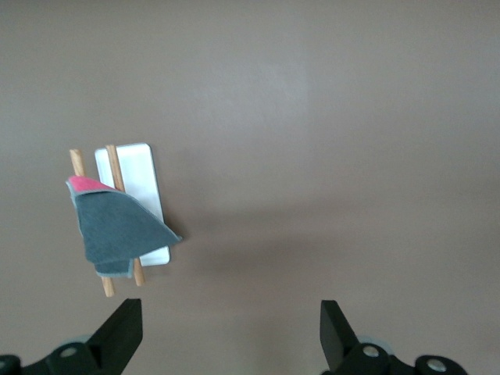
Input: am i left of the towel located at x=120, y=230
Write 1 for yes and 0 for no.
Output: 0
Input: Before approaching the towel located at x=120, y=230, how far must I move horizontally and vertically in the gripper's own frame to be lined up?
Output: 7.9 in left, then 1.2 in down.
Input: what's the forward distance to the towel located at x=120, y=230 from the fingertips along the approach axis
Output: 12.4 in.
